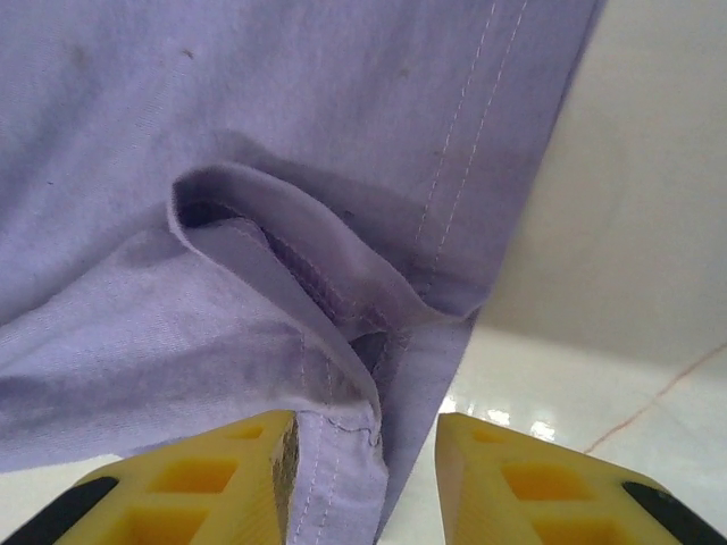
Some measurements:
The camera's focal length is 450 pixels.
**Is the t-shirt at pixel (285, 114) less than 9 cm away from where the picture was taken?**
Nope.

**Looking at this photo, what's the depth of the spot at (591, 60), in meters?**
0.099 m.

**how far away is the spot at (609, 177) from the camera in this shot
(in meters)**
0.104 m.

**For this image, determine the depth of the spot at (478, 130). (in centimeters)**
10.7 cm.

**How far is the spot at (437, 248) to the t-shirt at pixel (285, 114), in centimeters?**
5.3 cm.

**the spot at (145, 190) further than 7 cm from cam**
Yep.

